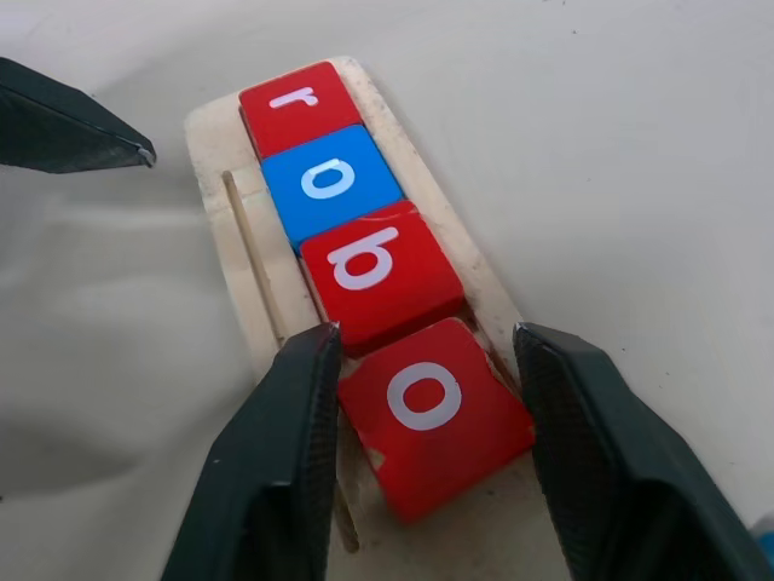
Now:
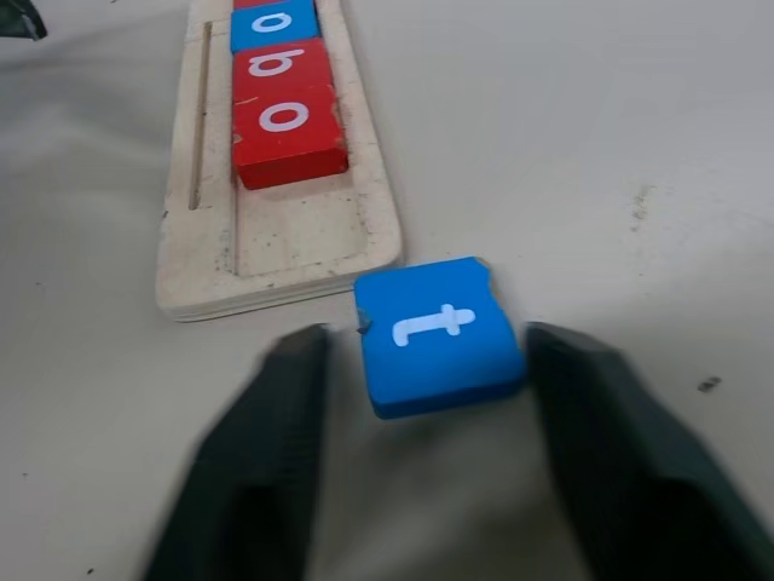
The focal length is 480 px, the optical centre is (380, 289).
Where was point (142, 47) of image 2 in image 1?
[142, 220]
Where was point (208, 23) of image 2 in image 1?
[226, 175]
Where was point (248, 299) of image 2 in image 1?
out of view
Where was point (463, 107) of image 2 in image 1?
[631, 283]
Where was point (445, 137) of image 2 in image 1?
[630, 342]
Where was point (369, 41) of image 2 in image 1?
[455, 177]
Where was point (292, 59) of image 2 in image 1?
[387, 250]
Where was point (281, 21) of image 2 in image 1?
[339, 175]
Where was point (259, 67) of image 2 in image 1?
[347, 270]
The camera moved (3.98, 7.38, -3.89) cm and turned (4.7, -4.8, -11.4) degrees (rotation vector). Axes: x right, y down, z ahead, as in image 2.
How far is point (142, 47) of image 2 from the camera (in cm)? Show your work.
Same point in image 1: (142, 220)
Lens distortion: small
Corrected for the turn = (142, 220) rotated by (-4.7, 4.8, 11.4) degrees = (206, 222)
Shift in y = 222 - 47 = 175 px
Pixels from centre = 222 - 289 = -67 px
Depth = (focal length · move down - pixels from centre · move ahead) / shift = (480 · 7.38 - (-67) · (-3.89)) / 175 = (3542.4 - 260.63) / 175 = 3281.77 / 175 = 18.8 cm
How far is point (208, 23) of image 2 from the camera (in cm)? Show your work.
Same point in image 1: (226, 175)
Lens distortion: small
Corrected for the turn = (226, 175) rotated by (-4.7, 4.8, 11.4) degrees = (292, 195)
Shift in y = 195 - 23 = 172 px
Pixels from centre = 195 - 289 = -94 px
Depth = (focal length · move down - pixels from centre · move ahead) / shift = (480 · 7.38 - (-94) · (-3.89)) / 172 = (3542.4 - 365.66) / 172 = 3176.74 / 172 = 18.5 cm
